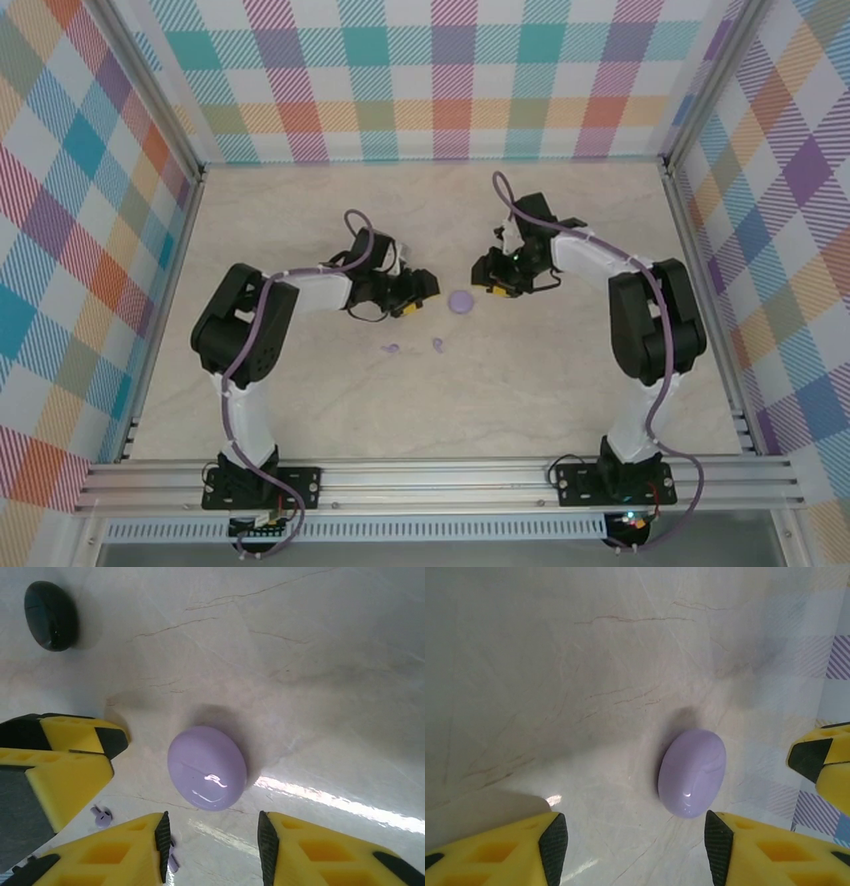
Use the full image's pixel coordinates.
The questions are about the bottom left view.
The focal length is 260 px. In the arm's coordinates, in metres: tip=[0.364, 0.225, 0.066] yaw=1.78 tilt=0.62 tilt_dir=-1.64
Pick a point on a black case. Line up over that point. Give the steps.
Black case: at (51, 614)
Spot straight below the gripper: (273, 767)
Offset right in the picture ≈ -0.162 m
Offset up in the picture ≈ 0.085 m
Picture right, in the arm's axes = (cos(yaw), sin(yaw)) = (cos(1.78), sin(1.78)) = (-0.208, 0.978)
Picture up, in the arm's axes = (-sin(yaw), cos(yaw)) = (-0.978, -0.208)
Move = offset right × picture right + offset up × picture up = -0.162 × (-0.208, 0.978) + 0.085 × (-0.978, -0.208) = (-0.049, -0.176) m
New position = tip + move = (0.364, 0.225) + (-0.049, -0.176) = (0.315, 0.049) m
Distance to move = √((-0.049)² + (-0.176)²) = 0.183 m
Lined up before the move (within 0.02 m)? 0.183 ≥ 0.02, so no
